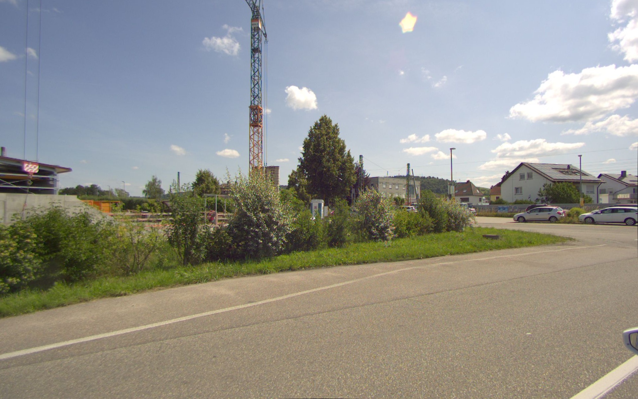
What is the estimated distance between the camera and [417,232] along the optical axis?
1897 centimetres

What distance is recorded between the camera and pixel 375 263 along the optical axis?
9.66 metres

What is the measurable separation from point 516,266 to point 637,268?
282 cm

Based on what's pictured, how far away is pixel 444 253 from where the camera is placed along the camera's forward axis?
477 inches

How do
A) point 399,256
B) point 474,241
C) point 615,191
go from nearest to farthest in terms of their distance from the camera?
point 399,256
point 474,241
point 615,191

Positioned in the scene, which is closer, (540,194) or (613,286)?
(613,286)

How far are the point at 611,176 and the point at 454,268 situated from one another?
85.1 m

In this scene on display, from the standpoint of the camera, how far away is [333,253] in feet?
38.1

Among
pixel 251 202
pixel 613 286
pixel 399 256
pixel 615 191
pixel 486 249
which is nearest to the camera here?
pixel 613 286

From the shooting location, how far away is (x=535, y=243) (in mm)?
14879

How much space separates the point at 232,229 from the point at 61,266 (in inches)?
165

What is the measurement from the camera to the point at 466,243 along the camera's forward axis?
13.4 metres

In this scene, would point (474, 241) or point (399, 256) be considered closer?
point (399, 256)

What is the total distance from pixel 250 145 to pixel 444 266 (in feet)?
121

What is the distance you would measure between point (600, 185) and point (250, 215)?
89.3 meters

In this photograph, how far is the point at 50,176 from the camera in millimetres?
22869

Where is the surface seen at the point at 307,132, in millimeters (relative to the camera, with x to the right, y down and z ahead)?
(-1558, -7603, 37359)

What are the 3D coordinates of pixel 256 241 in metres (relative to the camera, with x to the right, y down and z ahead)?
(-2.02, 1.19, 10.15)

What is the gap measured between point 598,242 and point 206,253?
55.8 ft

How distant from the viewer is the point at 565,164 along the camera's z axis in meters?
65.0

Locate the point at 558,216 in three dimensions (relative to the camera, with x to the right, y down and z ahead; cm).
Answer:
(2230, 136, 3076)

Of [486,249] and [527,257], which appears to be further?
[486,249]

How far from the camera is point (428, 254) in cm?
1161
